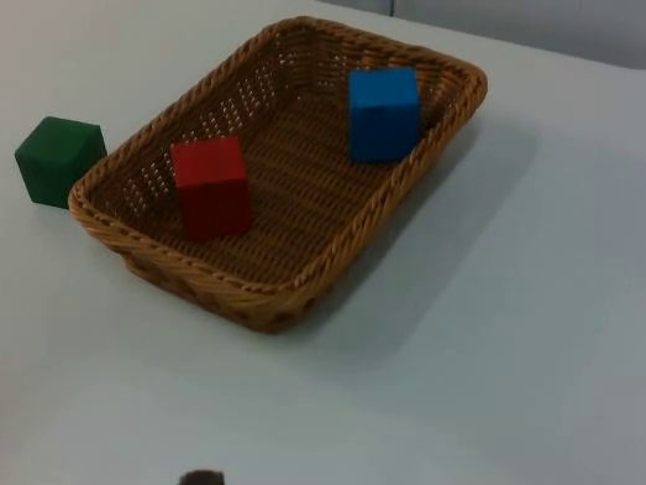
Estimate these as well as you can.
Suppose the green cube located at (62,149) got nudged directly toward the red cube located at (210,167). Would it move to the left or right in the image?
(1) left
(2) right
2

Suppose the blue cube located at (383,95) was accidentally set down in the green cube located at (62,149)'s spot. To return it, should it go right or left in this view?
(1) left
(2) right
2

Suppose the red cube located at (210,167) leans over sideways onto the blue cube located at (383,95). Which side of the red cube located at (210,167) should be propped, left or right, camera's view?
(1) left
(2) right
2

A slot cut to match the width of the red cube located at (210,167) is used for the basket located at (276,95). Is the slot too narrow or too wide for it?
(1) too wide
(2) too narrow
2

